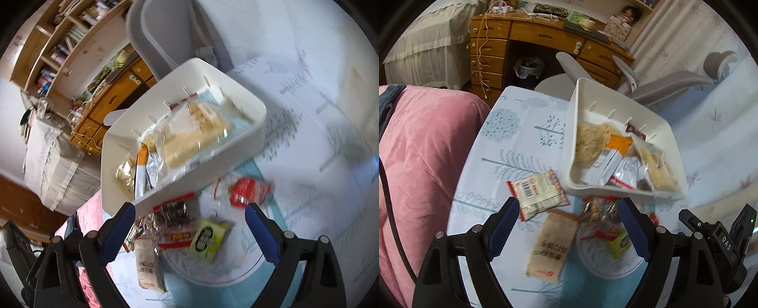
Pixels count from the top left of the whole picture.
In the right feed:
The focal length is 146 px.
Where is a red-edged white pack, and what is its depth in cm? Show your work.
Pixel: (537, 192)
Edges: (531, 176), (544, 211)
Size in the image = sqrt((544 - 531)^2 + (211 - 176)^2) = 37 px
Actual size: about 6.2 cm
Depth = focal length * actual size / size in the image = 146 * 6.2 / 37 = 24.5 cm
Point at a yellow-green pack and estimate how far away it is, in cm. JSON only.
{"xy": [619, 241], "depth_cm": 23.2}
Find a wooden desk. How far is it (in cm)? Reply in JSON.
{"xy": [544, 40], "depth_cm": 68.6}
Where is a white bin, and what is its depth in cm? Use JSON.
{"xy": [618, 189], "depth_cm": 20.0}
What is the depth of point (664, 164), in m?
0.27
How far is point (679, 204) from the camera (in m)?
0.37
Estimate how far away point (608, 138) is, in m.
0.32
